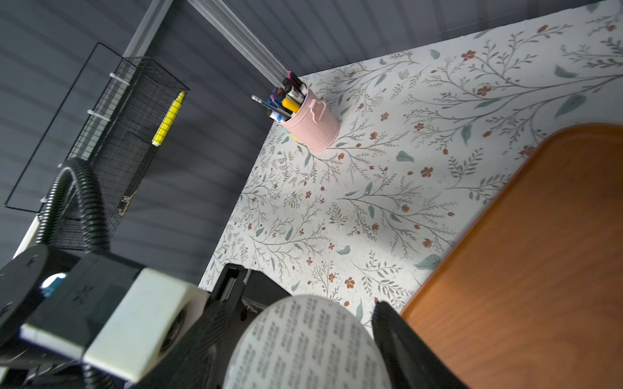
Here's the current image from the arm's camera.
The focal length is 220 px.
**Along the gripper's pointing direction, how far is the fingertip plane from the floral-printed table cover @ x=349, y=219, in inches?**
roughly 10.6 inches

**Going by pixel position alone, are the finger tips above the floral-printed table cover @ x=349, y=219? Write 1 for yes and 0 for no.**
0

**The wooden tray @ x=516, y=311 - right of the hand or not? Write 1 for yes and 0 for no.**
1

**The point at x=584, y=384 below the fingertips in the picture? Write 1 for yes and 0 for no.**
1

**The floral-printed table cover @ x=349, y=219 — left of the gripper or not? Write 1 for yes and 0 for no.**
0

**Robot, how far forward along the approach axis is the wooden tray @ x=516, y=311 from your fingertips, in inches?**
roughly 3.3 inches

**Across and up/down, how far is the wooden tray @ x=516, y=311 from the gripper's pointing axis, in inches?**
right 8.4 inches, then down 4.4 inches

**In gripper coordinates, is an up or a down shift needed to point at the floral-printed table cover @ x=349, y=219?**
down

